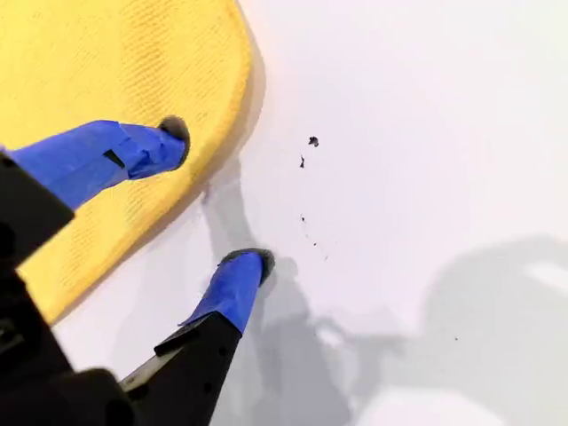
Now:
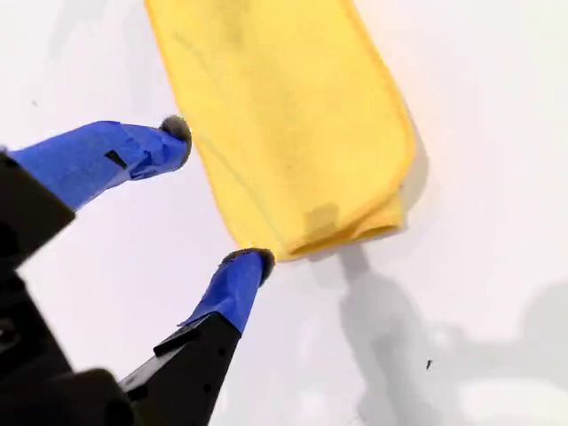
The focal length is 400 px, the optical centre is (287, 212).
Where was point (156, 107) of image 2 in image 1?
out of view
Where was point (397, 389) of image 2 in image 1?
out of view
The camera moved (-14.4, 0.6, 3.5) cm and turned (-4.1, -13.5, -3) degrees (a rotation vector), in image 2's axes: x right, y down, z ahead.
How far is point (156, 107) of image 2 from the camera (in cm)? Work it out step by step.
Match in image 1: out of view, so can't triangulate
Depth by eye ≈ 30.6 cm
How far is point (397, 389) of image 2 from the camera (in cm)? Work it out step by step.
Match in image 1: out of view, so can't triangulate
Depth by eye ≈ 21.4 cm
